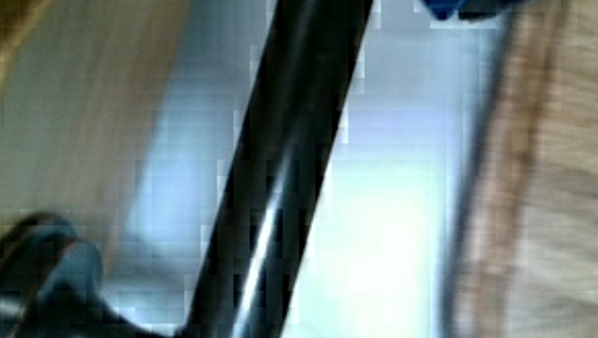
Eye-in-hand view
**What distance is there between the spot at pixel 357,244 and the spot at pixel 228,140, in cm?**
Just about 5.9 cm.

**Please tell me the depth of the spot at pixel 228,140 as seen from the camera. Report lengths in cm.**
Its depth is about 22.5 cm.

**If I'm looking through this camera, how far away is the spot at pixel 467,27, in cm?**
About 22.3 cm.

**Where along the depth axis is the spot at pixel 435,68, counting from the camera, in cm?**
Close to 22.3 cm.

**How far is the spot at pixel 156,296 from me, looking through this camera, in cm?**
I'd say 22.2 cm.

